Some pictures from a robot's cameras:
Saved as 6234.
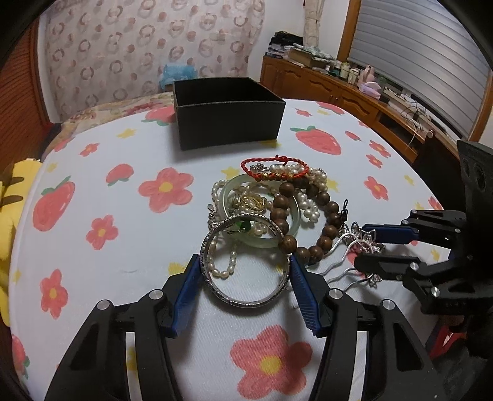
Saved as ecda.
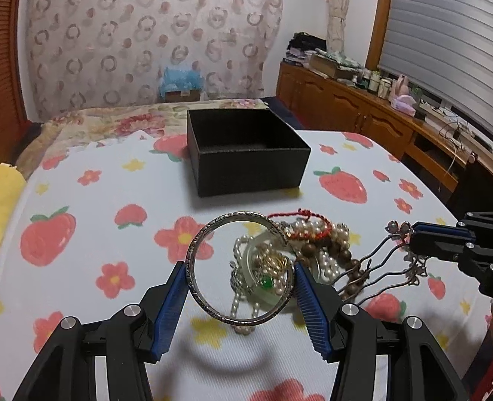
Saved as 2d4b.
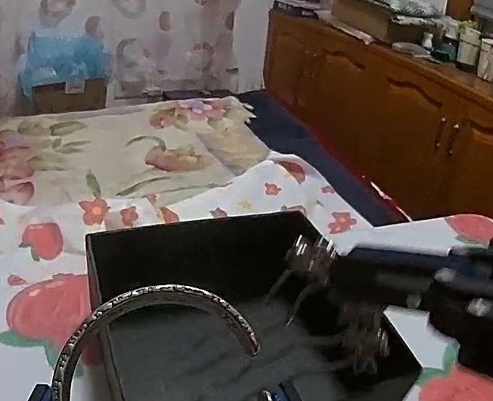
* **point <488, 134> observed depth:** 129.6 centimetres
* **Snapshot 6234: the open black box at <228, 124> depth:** 19.9 centimetres
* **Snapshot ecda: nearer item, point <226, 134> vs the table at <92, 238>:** the table at <92, 238>
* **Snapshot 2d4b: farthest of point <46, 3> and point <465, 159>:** point <46, 3>
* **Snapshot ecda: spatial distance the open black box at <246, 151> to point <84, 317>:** 21.3 centimetres
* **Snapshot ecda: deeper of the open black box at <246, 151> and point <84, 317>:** the open black box at <246, 151>
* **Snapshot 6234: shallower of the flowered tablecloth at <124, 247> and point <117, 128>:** the flowered tablecloth at <124, 247>
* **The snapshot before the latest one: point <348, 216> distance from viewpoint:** 26.2 centimetres
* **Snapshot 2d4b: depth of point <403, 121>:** 160.3 centimetres
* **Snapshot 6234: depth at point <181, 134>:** 18.8 centimetres
